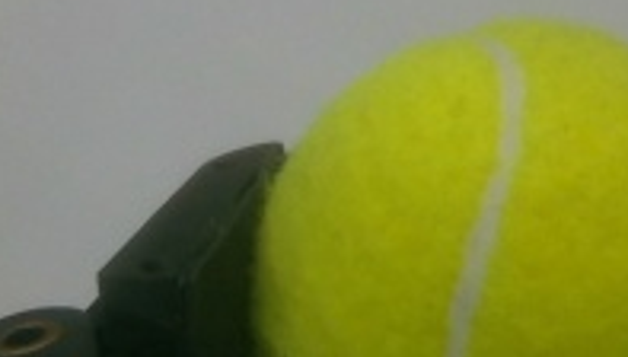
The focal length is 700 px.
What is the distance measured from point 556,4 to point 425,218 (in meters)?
0.166

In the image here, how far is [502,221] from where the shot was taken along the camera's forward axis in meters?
0.065

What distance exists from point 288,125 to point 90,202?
2.10 inches

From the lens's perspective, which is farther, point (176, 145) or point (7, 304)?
point (176, 145)

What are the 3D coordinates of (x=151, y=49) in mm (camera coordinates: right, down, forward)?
(-48, -40, 224)

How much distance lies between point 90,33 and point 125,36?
1.2 centimetres

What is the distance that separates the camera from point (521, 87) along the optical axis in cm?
6.9

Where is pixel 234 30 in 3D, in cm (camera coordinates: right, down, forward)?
(-2.4, -4.7, 22.3)

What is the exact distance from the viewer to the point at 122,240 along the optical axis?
0.183 metres

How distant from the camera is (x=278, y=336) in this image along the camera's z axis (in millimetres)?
78

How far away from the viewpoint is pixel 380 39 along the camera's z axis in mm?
211

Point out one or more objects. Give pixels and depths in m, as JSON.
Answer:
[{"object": "yellow tennis ball", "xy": [530, 278], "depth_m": 0.063}]

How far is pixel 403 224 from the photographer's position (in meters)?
0.069

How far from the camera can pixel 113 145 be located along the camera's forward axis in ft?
0.663

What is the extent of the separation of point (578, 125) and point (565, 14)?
156 mm

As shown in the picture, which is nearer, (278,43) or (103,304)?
(103,304)

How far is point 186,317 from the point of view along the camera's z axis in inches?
2.73
